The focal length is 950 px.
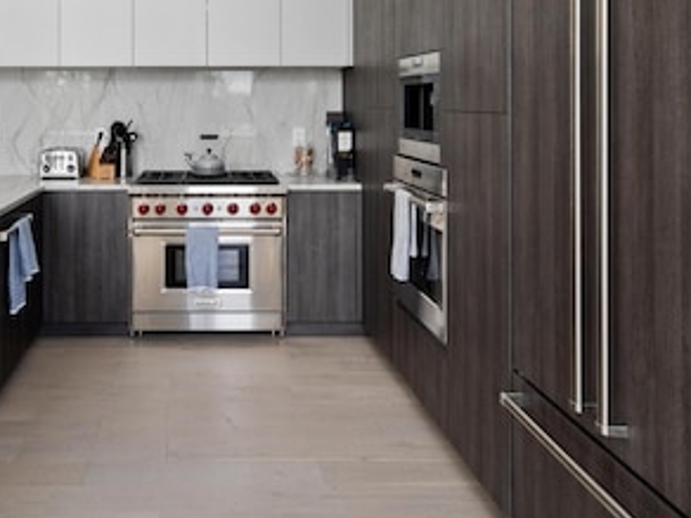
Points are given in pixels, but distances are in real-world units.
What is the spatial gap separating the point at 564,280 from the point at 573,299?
0.30 feet

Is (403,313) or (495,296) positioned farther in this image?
(403,313)

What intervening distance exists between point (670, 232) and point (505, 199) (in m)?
0.94

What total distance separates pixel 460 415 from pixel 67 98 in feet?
10.8

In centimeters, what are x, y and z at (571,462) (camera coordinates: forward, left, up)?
(224, -49, -44)

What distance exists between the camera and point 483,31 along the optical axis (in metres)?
2.87

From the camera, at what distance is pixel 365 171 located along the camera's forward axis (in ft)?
16.7

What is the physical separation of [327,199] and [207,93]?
1.08m

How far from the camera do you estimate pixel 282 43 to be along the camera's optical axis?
5.26m

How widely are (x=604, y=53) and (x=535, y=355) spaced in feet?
2.79

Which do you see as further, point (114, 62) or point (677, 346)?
point (114, 62)

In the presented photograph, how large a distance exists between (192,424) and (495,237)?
5.27 feet

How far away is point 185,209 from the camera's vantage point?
4997 millimetres

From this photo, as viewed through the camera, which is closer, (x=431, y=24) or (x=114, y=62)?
(x=431, y=24)

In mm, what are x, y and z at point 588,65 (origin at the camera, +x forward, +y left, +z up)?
(2085, -513, 418)

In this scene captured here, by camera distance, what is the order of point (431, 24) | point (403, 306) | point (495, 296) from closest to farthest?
point (495, 296), point (431, 24), point (403, 306)

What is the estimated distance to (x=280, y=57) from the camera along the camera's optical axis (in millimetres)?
5267

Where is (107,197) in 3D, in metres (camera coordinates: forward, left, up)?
(4.99, 1.28, 0.33)

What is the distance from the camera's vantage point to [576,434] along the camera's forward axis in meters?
2.28

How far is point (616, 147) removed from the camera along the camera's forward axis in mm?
1985

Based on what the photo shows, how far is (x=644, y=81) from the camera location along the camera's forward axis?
1.86 meters

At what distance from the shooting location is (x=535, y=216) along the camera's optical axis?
8.13 feet

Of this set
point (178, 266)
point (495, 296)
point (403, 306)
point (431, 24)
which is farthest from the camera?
point (178, 266)
